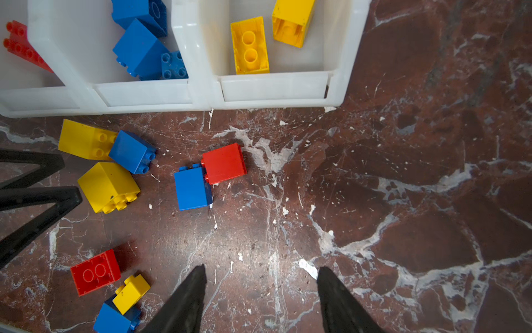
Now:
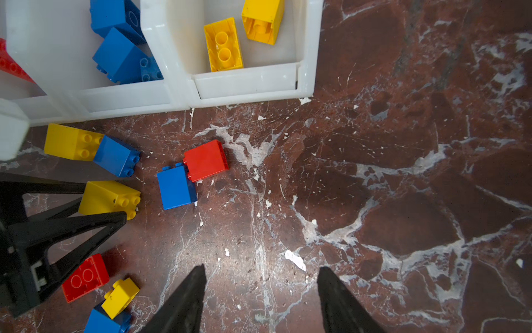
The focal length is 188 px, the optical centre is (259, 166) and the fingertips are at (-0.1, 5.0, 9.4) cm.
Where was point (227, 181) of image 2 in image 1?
[244, 185]
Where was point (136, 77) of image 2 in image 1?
[157, 72]
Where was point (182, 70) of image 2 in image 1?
[209, 71]
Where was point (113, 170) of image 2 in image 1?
[128, 167]
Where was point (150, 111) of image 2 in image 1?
[169, 109]
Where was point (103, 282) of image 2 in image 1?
[115, 278]
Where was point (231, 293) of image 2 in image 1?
[243, 297]
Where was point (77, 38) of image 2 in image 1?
[99, 28]
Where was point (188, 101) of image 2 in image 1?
[210, 102]
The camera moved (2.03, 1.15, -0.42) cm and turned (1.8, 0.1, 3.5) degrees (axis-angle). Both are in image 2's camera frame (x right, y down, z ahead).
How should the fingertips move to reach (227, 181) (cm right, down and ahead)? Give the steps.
In image 1: (244, 185)
Lens distortion: small
With the camera's turn undone = (244, 185) rotated by (-1.8, -0.1, -3.5) degrees = (245, 192)
Parallax in x = 245 - 227 = 18 px
Pixels from centre = 245 - 259 = -14 px
Depth = (focal length × move right - pixels from centre × move ahead) / parallax = (188 × 2.03 - (-14) × (-0.42)) / 18 = (381.64 - 5.88) / 18 = 375.76 / 18 = 20.9 cm
Right of the camera ≈ -3.6 cm
Down from the camera ≈ 1.5 cm
From the fingertips = (right, down, depth) - fingertips = (-3.6, 1.5, 20.9) - (-0.1, 5.0, 9.4) = (-3.5, -3.5, 11.5) cm
Between the fingers? no
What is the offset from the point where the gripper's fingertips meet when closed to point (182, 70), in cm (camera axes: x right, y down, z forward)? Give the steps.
In image 1: (209, 71)
Lens distortion: small
With the camera's turn undone = (209, 71) rotated by (-1.8, -0.1, -3.5) degrees = (204, 81)
Parallax in x = 204 - 182 = 22 px
Pixels from centre = 204 - 259 = -55 px
Depth = (focal length × move right - pixels from centre × move ahead) / parallax = (188 × 2.03 - (-55) × (-0.42)) / 22 = (381.64 - 23.1) / 22 = 358.54 / 22 = 16.3 cm
Right of the camera ≈ -6.7 cm
Down from the camera ≈ -7.9 cm
From the fingertips = (right, down, depth) - fingertips = (-6.7, -7.9, 16.3) - (-0.1, 5.0, 9.4) = (-6.6, -12.9, 6.9) cm
Between the fingers? no
